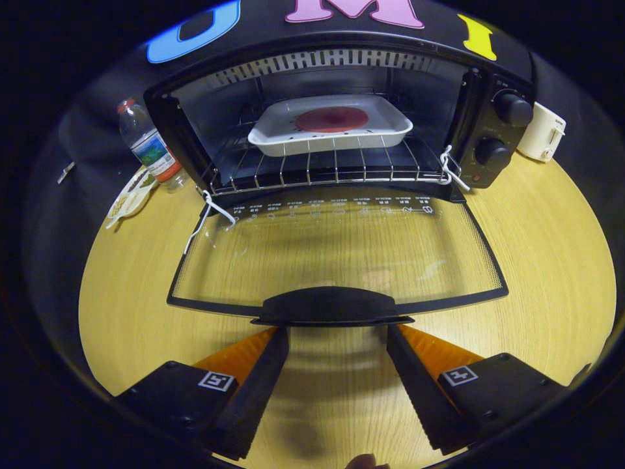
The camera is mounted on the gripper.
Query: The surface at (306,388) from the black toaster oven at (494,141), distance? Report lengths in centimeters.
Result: Approx. 31.3 centimeters.
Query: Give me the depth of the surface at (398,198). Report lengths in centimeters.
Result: Approx. 24.5 centimeters.
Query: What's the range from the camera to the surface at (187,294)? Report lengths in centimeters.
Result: Approx. 19.3 centimeters.
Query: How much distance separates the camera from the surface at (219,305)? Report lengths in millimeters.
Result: Approx. 175 millimeters.
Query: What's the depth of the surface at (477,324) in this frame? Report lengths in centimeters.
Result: Approx. 13.0 centimeters.
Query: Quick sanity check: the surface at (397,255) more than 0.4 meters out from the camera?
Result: No.
